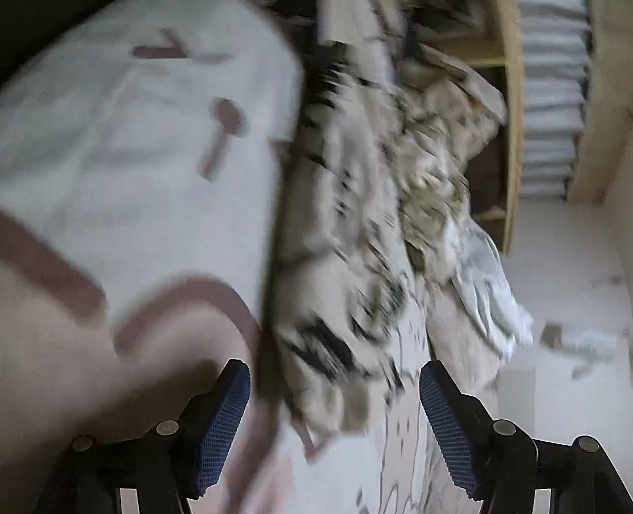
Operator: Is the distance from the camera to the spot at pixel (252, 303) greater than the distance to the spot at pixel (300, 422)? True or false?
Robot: False.
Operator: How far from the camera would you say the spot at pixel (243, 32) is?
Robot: About 124 mm.
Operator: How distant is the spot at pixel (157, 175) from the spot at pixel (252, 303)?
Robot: About 66 mm.
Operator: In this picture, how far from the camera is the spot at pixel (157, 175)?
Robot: About 89 mm.
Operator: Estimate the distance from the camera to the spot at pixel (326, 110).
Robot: About 169 mm.
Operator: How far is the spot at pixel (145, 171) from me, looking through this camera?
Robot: About 84 mm.
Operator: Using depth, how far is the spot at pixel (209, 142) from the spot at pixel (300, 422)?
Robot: About 145 mm.
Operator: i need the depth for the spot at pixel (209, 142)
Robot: About 111 mm.
